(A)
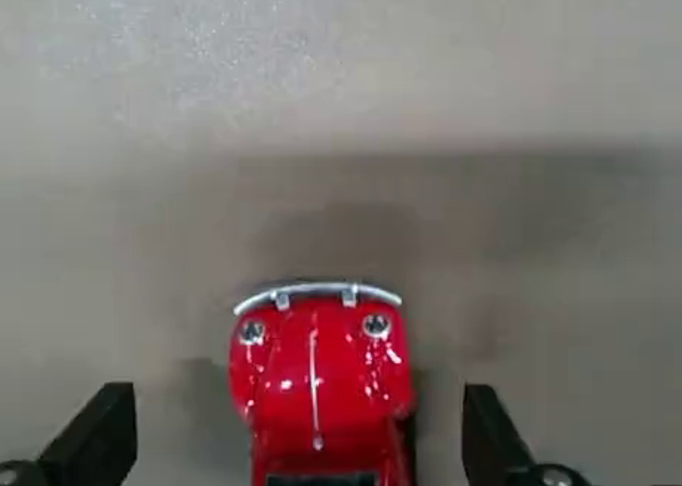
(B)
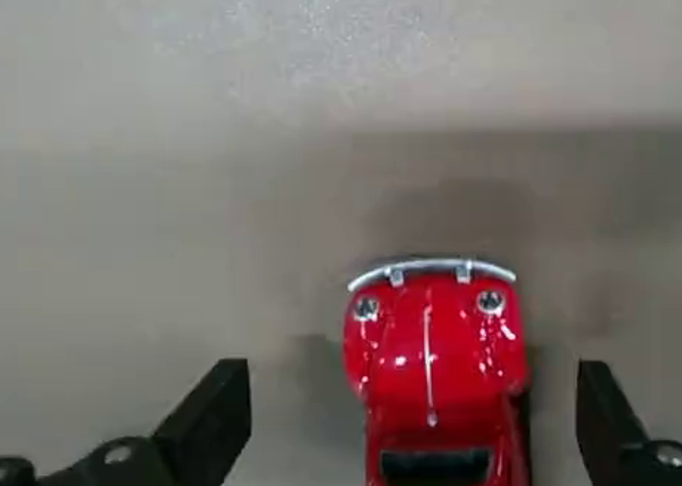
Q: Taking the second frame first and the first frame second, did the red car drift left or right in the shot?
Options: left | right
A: left
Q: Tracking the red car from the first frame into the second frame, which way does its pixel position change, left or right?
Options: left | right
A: right
